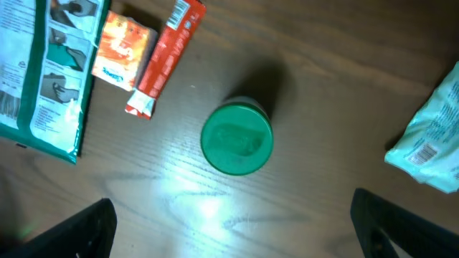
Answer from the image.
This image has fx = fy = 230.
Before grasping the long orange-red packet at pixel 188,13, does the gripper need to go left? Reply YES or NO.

YES

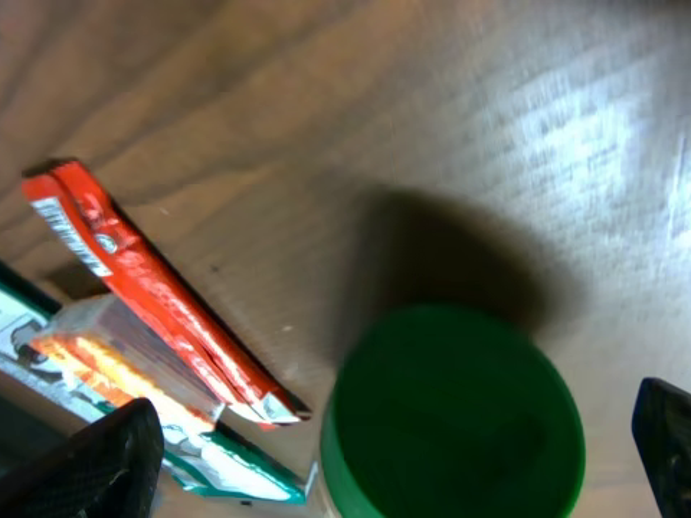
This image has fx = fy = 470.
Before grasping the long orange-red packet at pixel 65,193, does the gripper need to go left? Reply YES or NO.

YES

